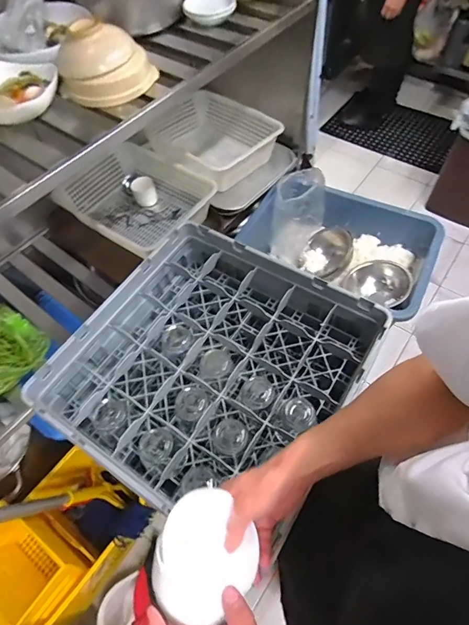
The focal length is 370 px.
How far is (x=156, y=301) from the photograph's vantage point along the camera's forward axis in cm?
78.3

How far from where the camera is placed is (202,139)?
131.1cm

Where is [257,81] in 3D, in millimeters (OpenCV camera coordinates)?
(73, -737, 1197)

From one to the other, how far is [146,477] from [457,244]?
71.43 inches

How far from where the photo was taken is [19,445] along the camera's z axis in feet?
3.338

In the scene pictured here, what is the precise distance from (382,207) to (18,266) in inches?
42.61

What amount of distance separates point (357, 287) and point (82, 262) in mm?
812

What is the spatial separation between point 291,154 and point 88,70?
0.734 meters

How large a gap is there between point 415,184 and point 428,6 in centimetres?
99.9

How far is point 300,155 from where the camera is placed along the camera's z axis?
124.1 cm

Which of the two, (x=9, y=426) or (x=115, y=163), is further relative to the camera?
(x=115, y=163)

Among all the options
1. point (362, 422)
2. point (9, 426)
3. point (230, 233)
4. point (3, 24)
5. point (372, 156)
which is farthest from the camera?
point (372, 156)

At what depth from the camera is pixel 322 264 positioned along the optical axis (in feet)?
3.955

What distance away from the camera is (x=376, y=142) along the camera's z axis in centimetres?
229.5

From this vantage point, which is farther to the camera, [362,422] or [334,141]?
[334,141]

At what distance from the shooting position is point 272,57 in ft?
3.652

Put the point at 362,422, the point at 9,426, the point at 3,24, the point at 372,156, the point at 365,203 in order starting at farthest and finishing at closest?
the point at 372,156, the point at 365,203, the point at 9,426, the point at 3,24, the point at 362,422

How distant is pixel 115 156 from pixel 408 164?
1786 millimetres

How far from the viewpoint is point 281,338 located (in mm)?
813

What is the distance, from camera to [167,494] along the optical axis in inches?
26.45

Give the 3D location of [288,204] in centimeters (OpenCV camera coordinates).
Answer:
(16.0, -32.3, 112.0)

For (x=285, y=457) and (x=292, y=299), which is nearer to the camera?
(x=285, y=457)

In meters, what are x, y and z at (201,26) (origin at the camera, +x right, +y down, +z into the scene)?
(-0.074, -0.647, 0.848)
